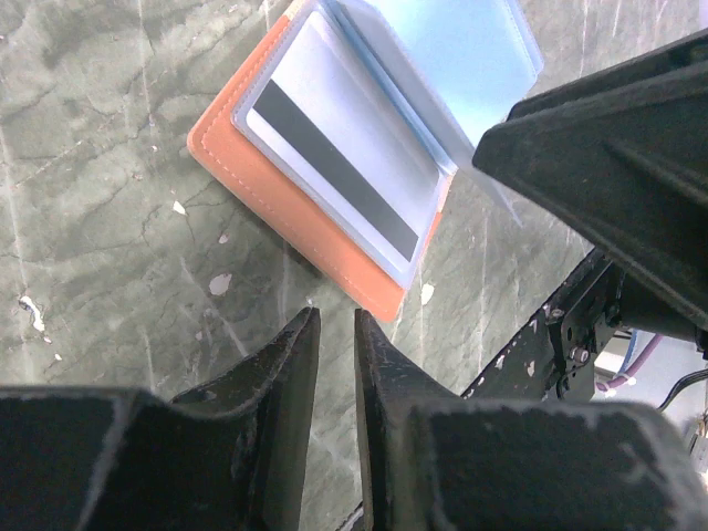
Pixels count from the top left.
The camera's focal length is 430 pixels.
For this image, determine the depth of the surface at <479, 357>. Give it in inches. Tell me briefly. 10.0 inches or so.
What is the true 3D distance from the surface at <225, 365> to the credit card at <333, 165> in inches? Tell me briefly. Around 3.1 inches.
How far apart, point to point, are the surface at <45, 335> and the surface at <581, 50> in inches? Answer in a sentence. My estimate is 12.7 inches.
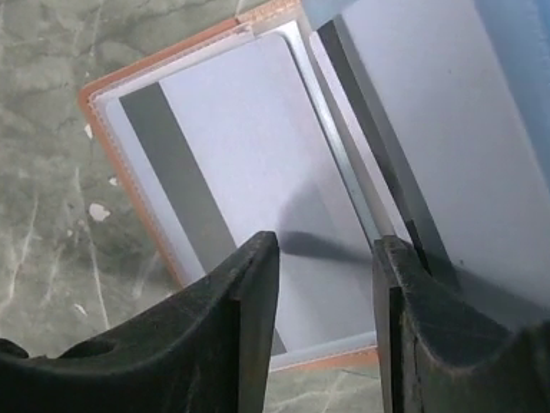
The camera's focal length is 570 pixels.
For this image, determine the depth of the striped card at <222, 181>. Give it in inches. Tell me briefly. 6.4 inches or so.
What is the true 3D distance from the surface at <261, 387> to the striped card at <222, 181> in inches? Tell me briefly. Around 2.2 inches.
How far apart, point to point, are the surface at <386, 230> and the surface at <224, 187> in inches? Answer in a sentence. My estimate is 1.9 inches.
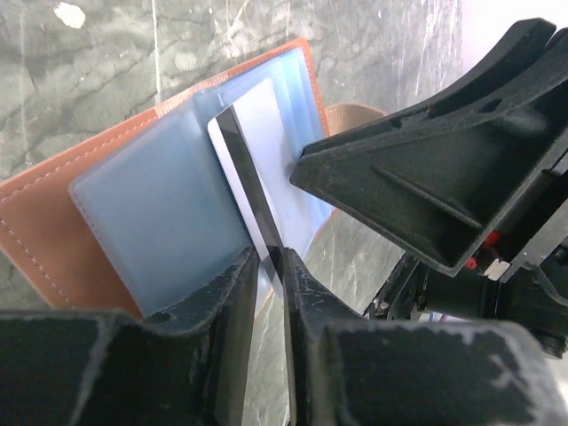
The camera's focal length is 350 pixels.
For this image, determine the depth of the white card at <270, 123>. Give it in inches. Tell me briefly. 6.0 inches or so.
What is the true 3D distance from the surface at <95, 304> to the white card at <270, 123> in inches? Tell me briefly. Around 3.8 inches.
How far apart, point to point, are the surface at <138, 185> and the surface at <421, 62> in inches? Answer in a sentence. My estimate is 12.5 inches.
